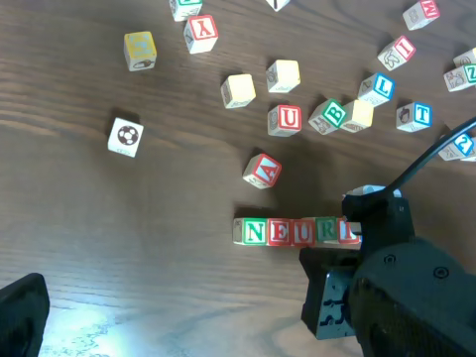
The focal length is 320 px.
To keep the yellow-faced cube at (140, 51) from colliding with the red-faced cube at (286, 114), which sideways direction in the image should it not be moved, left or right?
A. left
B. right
B

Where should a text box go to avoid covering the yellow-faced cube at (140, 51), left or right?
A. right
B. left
A

